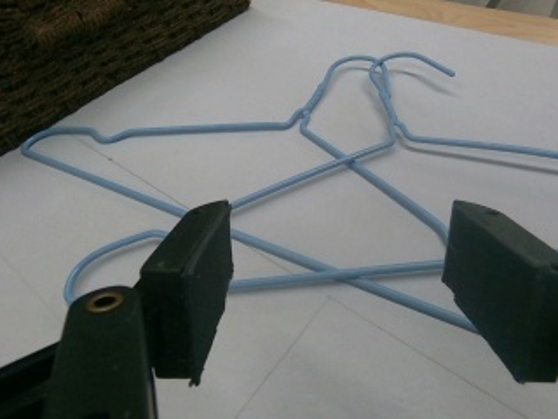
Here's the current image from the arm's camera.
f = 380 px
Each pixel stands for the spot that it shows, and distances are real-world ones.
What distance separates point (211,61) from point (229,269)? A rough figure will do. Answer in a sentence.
The 3D distance between point (211,61) and point (229,269) comes to 0.32 m.
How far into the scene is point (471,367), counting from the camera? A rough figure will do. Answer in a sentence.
The estimated depth of point (471,367) from the camera is 0.16 m.
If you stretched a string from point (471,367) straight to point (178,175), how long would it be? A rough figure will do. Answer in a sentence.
The distance of point (471,367) from point (178,175) is about 0.21 m.
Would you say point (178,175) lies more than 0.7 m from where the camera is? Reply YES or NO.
NO
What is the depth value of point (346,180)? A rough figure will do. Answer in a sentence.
From the look of it, point (346,180) is 0.24 m from the camera.
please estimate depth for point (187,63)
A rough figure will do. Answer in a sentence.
Point (187,63) is at a depth of 0.37 m.
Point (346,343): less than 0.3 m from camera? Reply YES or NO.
YES
